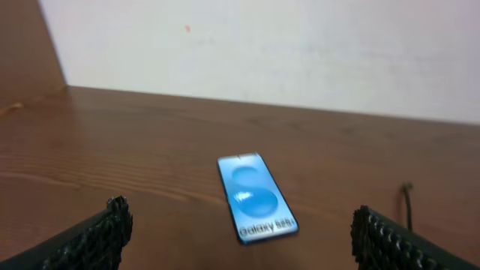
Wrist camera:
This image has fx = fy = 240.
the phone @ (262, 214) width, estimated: 73 mm
